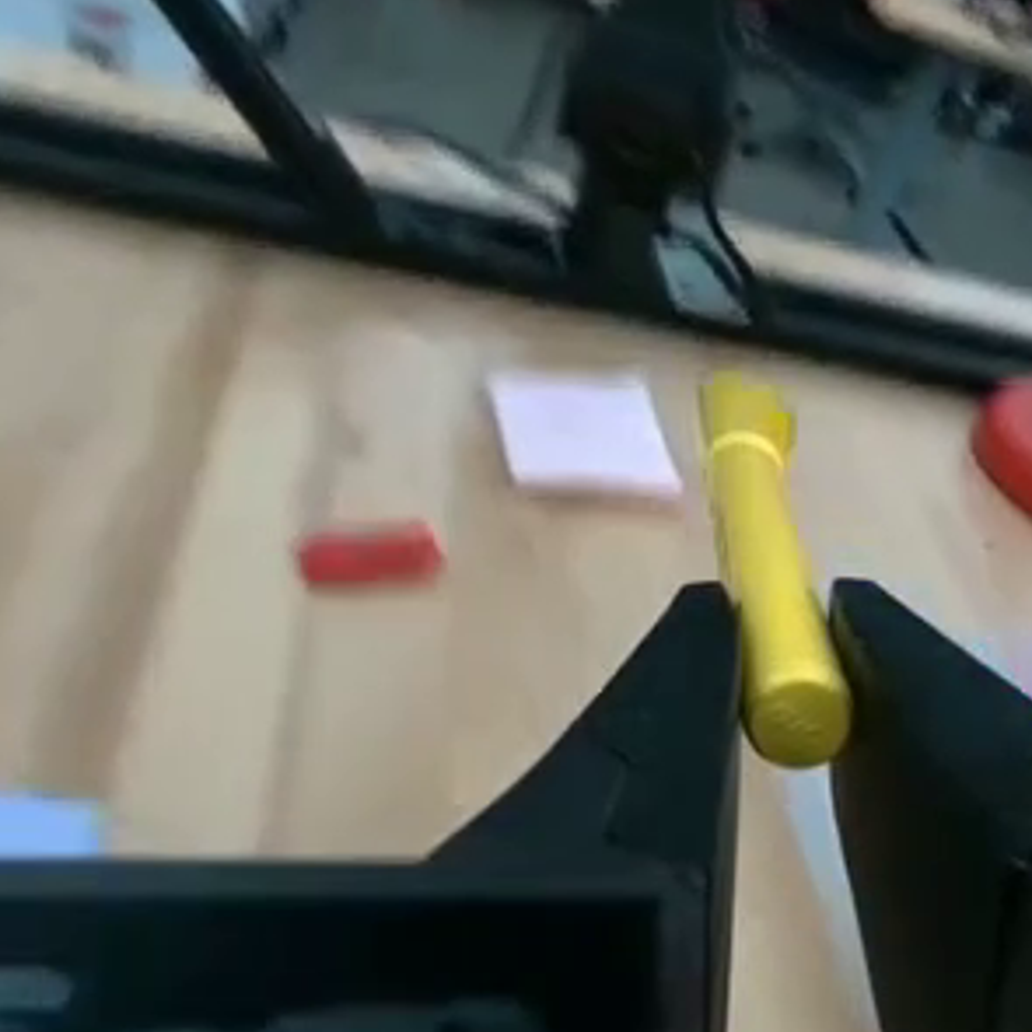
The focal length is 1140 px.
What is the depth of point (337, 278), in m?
0.564
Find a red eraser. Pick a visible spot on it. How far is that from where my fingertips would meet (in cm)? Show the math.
Where the fingertips would meet: pixel (773, 622), depth ~ 10.9 cm
Red eraser: pixel (351, 554), depth ~ 40.4 cm
Forward = object depth - fingertip depth = 40.4 - 10.9 = 29.5 cm
Right of the fingertips ~ -12.2 cm
Down from the fingertips ~ 2.6 cm
Straight-line distance = sqrt(forward**2 + right**2 + down**2) = sqrt(29.5**2 + (-12.2)**2 + 2.6**2) = 32.0 cm
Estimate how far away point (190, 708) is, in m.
0.336
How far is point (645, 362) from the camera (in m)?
0.593
